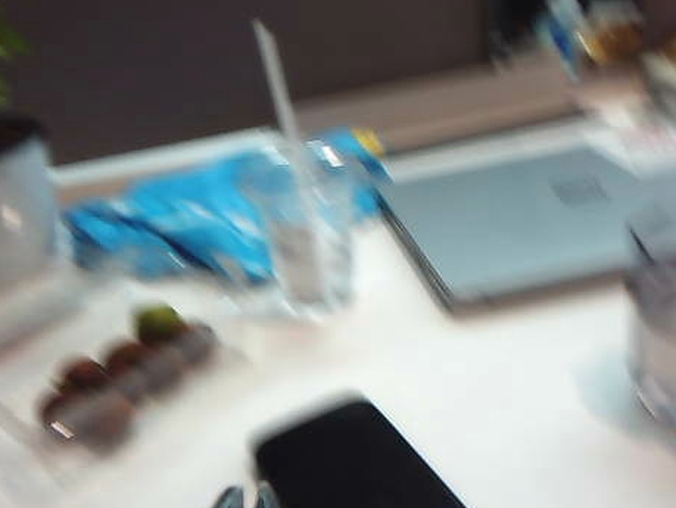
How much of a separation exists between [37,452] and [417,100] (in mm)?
593

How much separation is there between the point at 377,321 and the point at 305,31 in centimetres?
44.1

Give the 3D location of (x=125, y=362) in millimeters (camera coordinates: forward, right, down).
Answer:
(444, -142, 73)

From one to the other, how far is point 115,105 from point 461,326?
0.522 meters

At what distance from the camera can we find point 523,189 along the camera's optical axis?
62.1 centimetres

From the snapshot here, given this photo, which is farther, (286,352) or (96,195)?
(96,195)

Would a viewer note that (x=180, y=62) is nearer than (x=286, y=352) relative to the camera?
No

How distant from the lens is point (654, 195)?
58.2cm

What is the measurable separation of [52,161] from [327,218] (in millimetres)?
483

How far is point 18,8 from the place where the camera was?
71.9 cm

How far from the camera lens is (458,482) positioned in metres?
0.367

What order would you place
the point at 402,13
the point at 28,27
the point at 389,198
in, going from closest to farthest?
1. the point at 389,198
2. the point at 28,27
3. the point at 402,13

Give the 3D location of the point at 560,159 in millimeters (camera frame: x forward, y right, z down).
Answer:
(668, 219, -93)

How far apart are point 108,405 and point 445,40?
63.4 cm

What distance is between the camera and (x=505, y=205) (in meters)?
0.596

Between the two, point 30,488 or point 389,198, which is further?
point 389,198

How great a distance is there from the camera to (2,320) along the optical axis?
0.541 meters

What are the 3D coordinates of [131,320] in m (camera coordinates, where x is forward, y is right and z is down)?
(0.486, -0.151, 0.049)

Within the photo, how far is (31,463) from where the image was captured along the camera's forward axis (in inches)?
16.12

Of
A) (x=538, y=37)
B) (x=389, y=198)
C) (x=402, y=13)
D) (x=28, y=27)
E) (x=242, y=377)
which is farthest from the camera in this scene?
(x=538, y=37)

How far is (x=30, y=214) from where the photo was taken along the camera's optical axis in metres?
0.583

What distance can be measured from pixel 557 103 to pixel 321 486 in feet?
2.191

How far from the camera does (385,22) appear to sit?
0.817 metres
